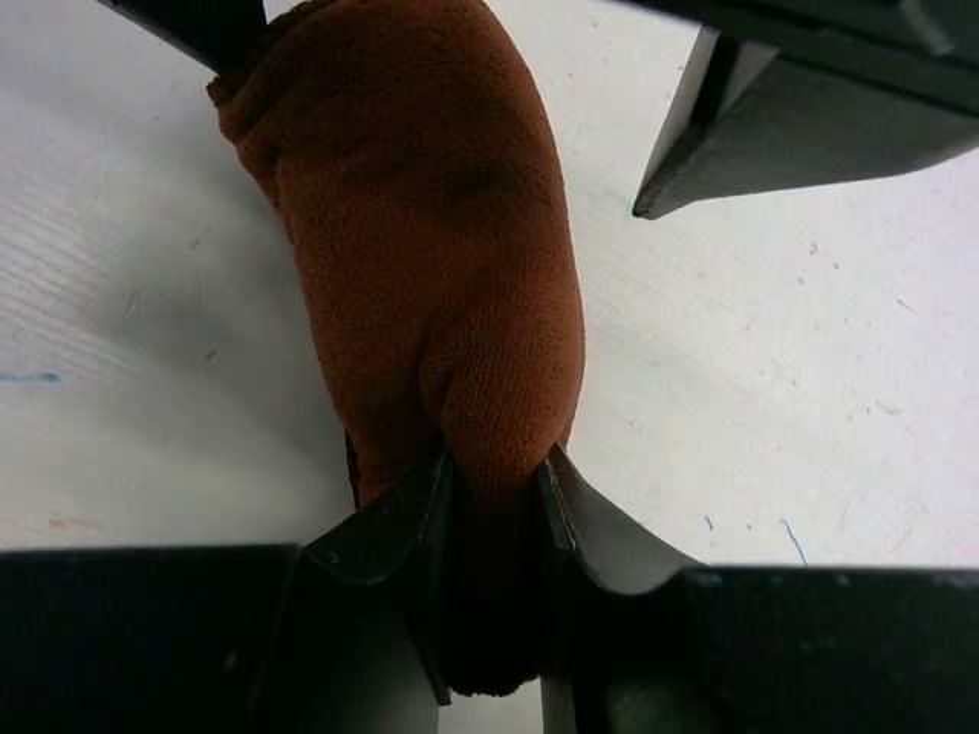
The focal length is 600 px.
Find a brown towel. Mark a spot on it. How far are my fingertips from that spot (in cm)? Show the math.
Where the fingertips would meet: pixel (496, 449), depth ≈ 14.9 cm
Brown towel: pixel (389, 126), depth ≈ 12.9 cm
Ahead = object depth - fingertip depth = 12.9 - 14.9 = -2.0 cm
Right of the fingertips ≈ -2.3 cm
Down from the fingertips ≈ -7.2 cm
Distance = sqrt(ahead^2 + right^2 + down^2) = sqrt((-2.0)^2 + (-2.3)^2 + (-7.2)^2) = 7.8 cm
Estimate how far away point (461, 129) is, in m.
0.128
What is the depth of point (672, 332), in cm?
23.1
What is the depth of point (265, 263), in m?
0.174
